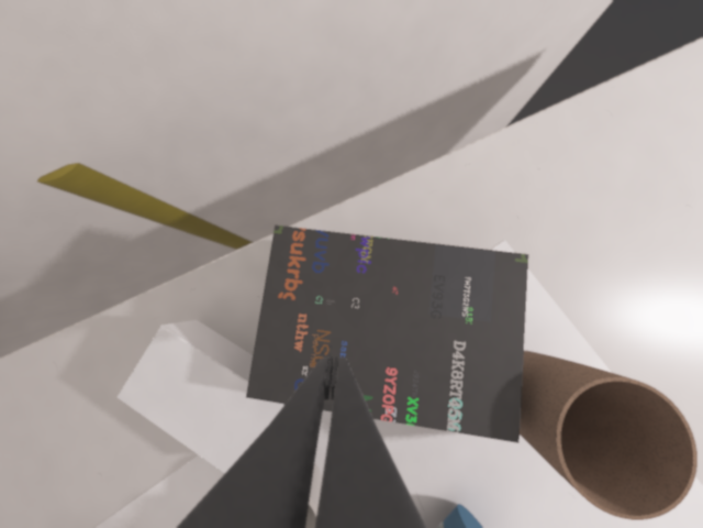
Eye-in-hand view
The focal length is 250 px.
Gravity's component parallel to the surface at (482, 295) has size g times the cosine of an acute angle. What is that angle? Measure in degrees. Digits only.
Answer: 90
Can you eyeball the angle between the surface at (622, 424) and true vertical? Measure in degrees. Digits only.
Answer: 2
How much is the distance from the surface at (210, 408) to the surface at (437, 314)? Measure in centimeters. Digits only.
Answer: 16.6
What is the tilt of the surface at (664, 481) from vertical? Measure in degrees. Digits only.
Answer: 0
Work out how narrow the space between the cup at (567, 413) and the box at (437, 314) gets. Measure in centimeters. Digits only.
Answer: 0.9
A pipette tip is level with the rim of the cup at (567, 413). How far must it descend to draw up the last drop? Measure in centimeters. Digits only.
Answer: 7.4
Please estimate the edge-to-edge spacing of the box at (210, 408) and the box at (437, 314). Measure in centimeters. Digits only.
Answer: 0.4
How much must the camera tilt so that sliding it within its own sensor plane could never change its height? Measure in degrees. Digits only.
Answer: 7
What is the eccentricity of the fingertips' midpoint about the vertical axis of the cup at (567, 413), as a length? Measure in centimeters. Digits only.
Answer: 14.8
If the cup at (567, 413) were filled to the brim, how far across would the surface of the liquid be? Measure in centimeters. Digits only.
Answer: 6.1
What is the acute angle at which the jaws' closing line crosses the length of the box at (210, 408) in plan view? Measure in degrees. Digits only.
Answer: 30
